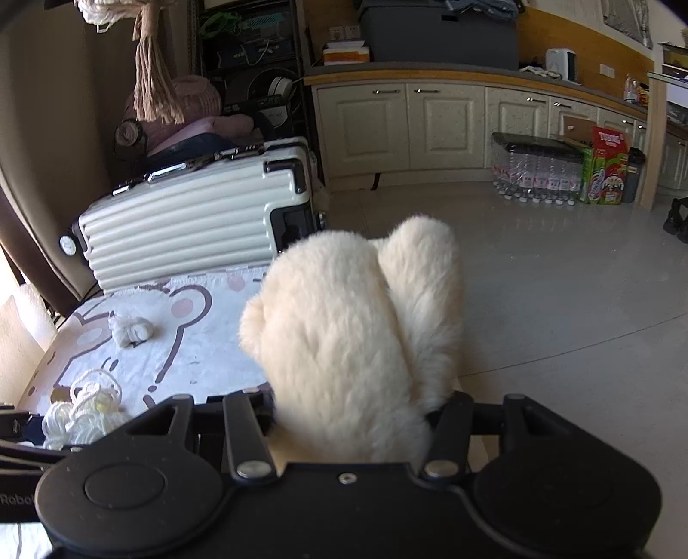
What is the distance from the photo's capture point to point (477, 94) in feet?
3.49

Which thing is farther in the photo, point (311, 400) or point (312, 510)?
point (311, 400)

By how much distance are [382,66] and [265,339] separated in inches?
50.69

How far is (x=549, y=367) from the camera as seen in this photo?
0.51m

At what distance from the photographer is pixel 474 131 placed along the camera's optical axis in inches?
45.89

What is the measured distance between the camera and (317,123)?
3.702 feet

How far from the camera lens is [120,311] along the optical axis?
48.3 centimetres

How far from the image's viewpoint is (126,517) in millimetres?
35

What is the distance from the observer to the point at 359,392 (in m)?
0.09

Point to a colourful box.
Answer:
(606,172)

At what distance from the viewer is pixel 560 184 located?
1045mm

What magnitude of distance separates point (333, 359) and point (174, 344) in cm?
40.7

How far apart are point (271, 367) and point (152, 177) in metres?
0.56

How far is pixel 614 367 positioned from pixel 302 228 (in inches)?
26.48

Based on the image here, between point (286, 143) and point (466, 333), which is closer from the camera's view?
point (286, 143)

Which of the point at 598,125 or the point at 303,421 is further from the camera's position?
the point at 598,125

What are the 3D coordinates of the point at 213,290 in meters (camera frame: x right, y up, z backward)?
(-0.227, 0.013, -0.495)

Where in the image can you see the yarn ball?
[82,413]

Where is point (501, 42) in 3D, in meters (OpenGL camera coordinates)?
(0.714, 1.216, -1.028)
